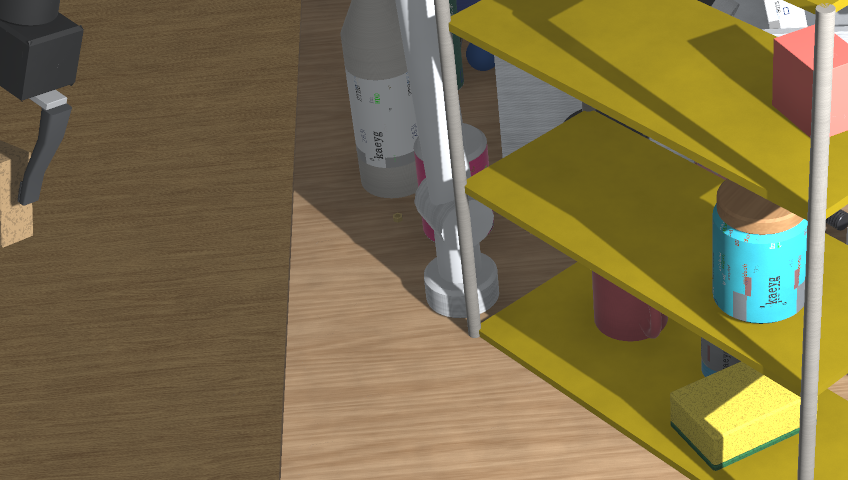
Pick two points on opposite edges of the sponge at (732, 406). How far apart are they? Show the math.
Real size ~ 7.9 cm
Endpoints: (717, 372), (754, 453)
Size in the image = sqrt((754 - 717)**2 + (453 - 372)**2) = 89 px
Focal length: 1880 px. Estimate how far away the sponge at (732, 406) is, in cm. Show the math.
Depth = focal length * real size / size in the image = 1880 * 7.9 / 89 = 166.9 cm
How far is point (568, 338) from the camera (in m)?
1.789
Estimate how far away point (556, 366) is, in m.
1.759
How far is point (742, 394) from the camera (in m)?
1.647
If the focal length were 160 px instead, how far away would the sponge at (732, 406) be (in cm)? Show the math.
Depth = focal length * real size / size in the image = 160 * 7.9 / 89 = 14.2 cm
